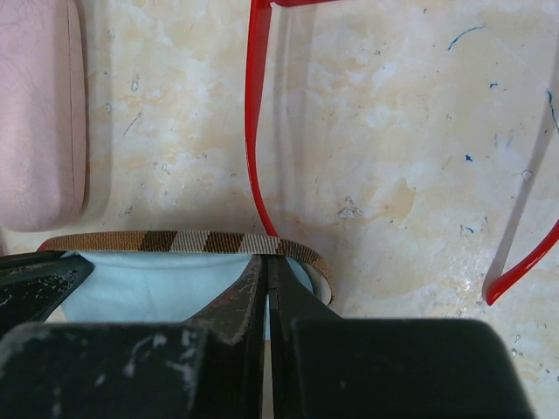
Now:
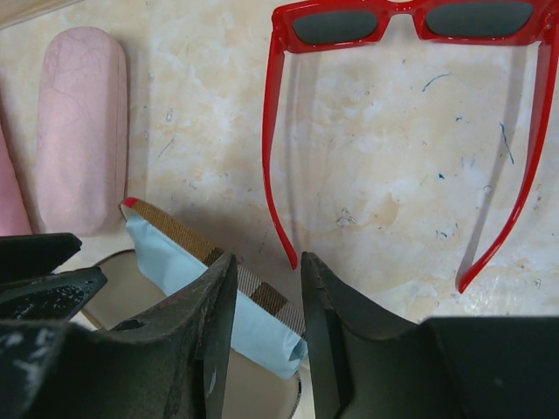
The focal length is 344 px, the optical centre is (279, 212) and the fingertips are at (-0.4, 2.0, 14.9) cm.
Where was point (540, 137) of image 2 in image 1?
out of view
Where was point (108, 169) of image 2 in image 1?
[61, 150]
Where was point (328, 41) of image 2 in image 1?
out of view
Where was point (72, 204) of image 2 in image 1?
[18, 194]
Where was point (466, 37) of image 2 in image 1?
out of view
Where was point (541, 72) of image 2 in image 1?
out of view
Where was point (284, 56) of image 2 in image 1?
[271, 9]
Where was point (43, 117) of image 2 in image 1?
out of view
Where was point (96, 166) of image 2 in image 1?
[45, 146]
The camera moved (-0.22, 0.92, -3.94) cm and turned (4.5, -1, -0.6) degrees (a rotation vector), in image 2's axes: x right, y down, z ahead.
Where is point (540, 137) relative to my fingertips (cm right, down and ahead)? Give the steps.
In image 1: out of view, so can't triangulate
Estimated depth ≈ 18.8 cm
Right of the camera ≈ 14.5 cm
Down from the camera ≈ -4.2 cm
From the fingertips = (right, down, depth) - fingertips = (14.5, -4.2, 18.8) - (-0.4, 2.0, 14.9) = (14.9, -6.2, 3.9) cm
Between the fingers? no
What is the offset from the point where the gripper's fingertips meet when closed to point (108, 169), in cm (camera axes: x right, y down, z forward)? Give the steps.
In image 1: (61, 150)
Lens distortion: small
With the camera's turn undone = (61, 150) rotated by (-4.5, 1, 0.6) degrees = (72, 176)
Shift in x = 72 - 108 = -36 px
Pixels from centre = 72 - 279 = -207 px
Depth = (focal length * move right - pixels from centre * move ahead) / shift = (344 * (-0.22) - (-207) * (-3.94)) / (-36) = (-75.68 - 815.58) / (-36) = -891.26 / (-36) = 24.8 cm
Right of the camera = (x - centre x) * depth / focal length = (108 - 279) * 24.8 / 344 = -12.3 cm
Down from the camera = (y - centre y) * depth / focal length = (169 - 212) * 24.8 / 344 = -3.1 cm
From the fingertips = (right, down, depth) - fingertips = (-12.3, -3.1, 24.8) - (-0.4, 2.0, 14.9) = (-11.9, -5.1, 9.9) cm
Between the fingers? no
